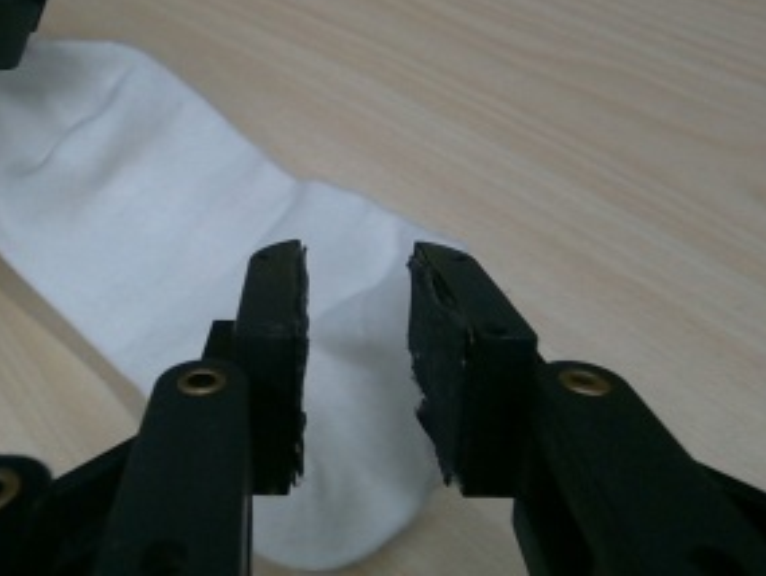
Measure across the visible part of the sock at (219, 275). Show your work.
Physical size ≈ 8.1 cm
Edges: (116, 366), (323, 186)
Apparent size = √((323 − 116)² + (366 − 186)²) = 274 px
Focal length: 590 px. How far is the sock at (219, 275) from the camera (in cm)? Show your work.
Distance from the camera = focal length × physical size / apparent size = 590 × 8.1 / 274 = 17.4 cm
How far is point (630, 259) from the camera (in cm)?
17.2
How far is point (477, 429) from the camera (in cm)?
7.4
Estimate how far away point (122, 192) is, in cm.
18.7
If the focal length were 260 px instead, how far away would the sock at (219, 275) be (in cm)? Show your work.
Distance from the camera = focal length × physical size / apparent size = 260 × 8.1 / 274 = 7.7 cm
